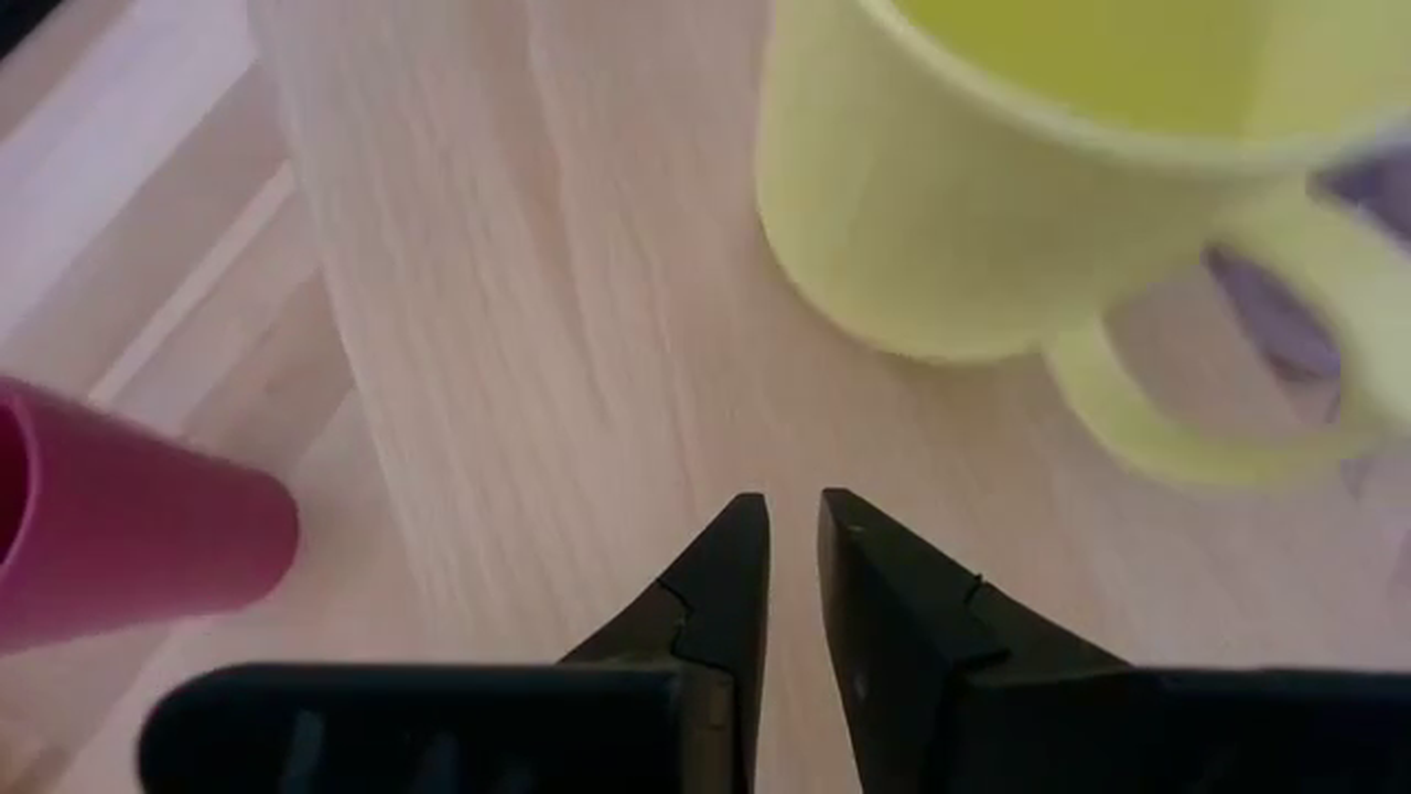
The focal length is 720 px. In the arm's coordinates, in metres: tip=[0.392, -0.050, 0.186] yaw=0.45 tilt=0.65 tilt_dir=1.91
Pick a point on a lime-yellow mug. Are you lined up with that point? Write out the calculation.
Lime-yellow mug: pixel (1021, 144)
Going straight down, the gripper lands at: (743, 556)
Gap right in the image ≈ 0.021 m
Gap up in the image ≈ 0.037 m
Image right, in the arm's axes = (cos(yaw), sin(yaw)) = (cos(0.45), sin(0.45)) = (0.900, 0.435)
Image up, in the arm's axes = (-sin(yaw), cos(yaw)) = (-0.435, 0.900)
Move = gap right × image right + gap up × image up = 0.021 × (0.900, 0.435) + 0.037 × (-0.435, 0.900) = (0.003, 0.042) m
New position = tip + move = (0.392, -0.050) + (0.003, 0.042) = (0.395, -0.008) m
Distance to move = √(0.003² + 0.042²) = 0.042 m
Lined up (within 0.02 m)? 0.042 ≥ 0.02, so no
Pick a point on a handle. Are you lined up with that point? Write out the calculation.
Handle: pixel (1334, 256)
Going straight down, the gripper lands at: (743, 556)
Gap right in the image ≈ 0.071 m
Gap up in the image ≈ 0.032 m
Image right, in the arm's axes = (cos(yaw), sin(yaw)) = (cos(0.45), sin(0.45)) = (0.900, 0.435)
Image up, in the arm's axes = (-sin(yaw), cos(yaw)) = (-0.435, 0.900)
Move = gap right × image right + gap up × image up = 0.071 × (0.900, 0.435) + 0.032 × (-0.435, 0.900) = (0.050, 0.060) m
New position = tip + move = (0.392, -0.050) + (0.050, 0.060) = (0.442, 0.010) m
Distance to move = √(0.050² + 0.060²) = 0.078 m
Lined up (within 0.02 m)? 0.078 ≥ 0.02, so no
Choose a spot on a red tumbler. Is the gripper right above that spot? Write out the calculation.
Red tumbler: pixel (148, 530)
Going straight down, the gripper lands at: (743, 556)
Gap right in the image ≈ -0.168 m
Gap up in the image ≈ 0.013 m
Image right, in the arm's axes = (cos(yaw), sin(yaw)) = (cos(0.45), sin(0.45)) = (0.900, 0.435)
Image up, in the arm's axes = (-sin(yaw), cos(yaw)) = (-0.435, 0.900)
Move = gap right × image right + gap up × image up = -0.168 × (0.900, 0.435) + 0.013 × (-0.435, 0.900) = (-0.157, -0.061) m
New position = tip + move = (0.392, -0.050) + (-0.157, -0.061) = (0.235, -0.111) m
Distance to move = √((-0.157)² + (-0.061)²) = 0.168 m
Lined up (within 0.02 m)? 0.168 ≥ 0.02, so no
